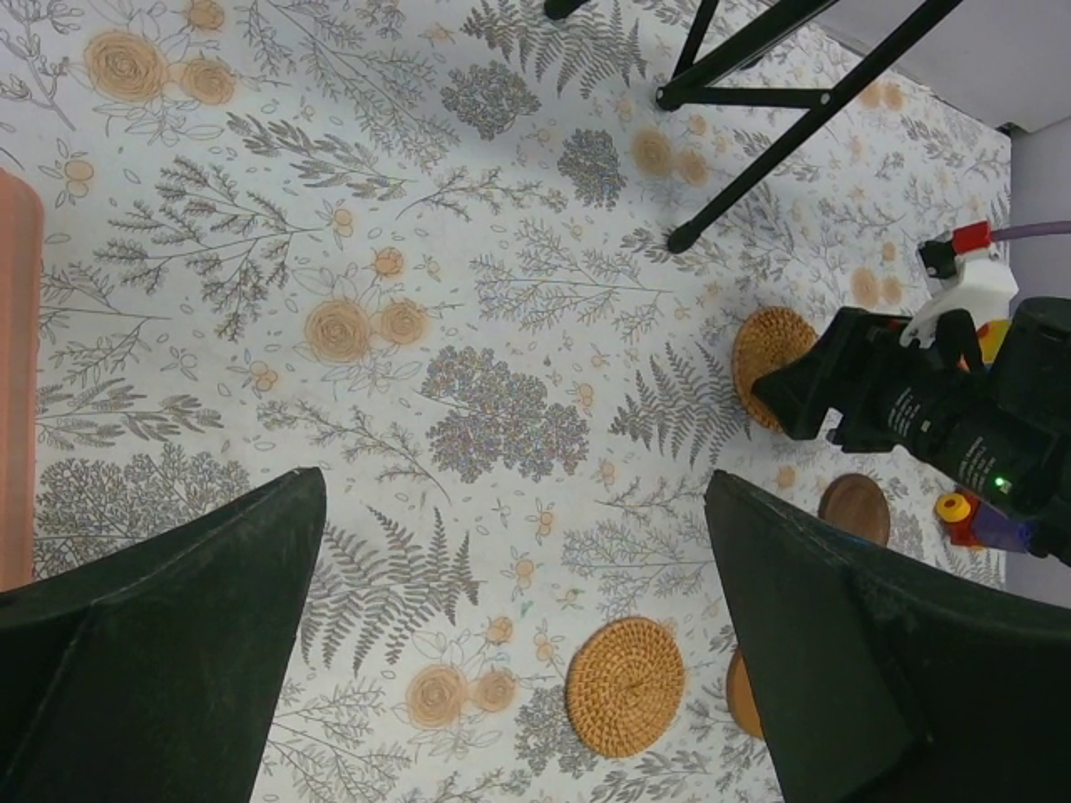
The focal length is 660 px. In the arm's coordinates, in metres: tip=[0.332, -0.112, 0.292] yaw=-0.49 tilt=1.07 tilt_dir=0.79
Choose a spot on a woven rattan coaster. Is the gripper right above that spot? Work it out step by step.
Woven rattan coaster: pixel (626, 676)
Where the gripper would land: (305, 484)
Gap right in the image ≈ 0.229 m
Gap up in the image ≈ -0.136 m
Image right, in the arm's axes = (cos(yaw), sin(yaw)) = (cos(-0.49), sin(-0.49)) = (0.882, -0.471)
Image up, in the arm's axes = (-sin(yaw), cos(yaw)) = (0.471, 0.882)
Move = gap right * image right + gap up * image up = 0.229 * (0.882, -0.471) + (-0.136) * (0.471, 0.882) = (0.138, -0.228) m
Target = tip + move = (0.332, -0.112) + (0.138, -0.228) = (0.470, -0.340) m
Length of the move = sqrt(0.138^2 + (-0.228)^2) = 0.267 m
Lined up (within 0.02 m)? 0.267 >= 0.02, so no
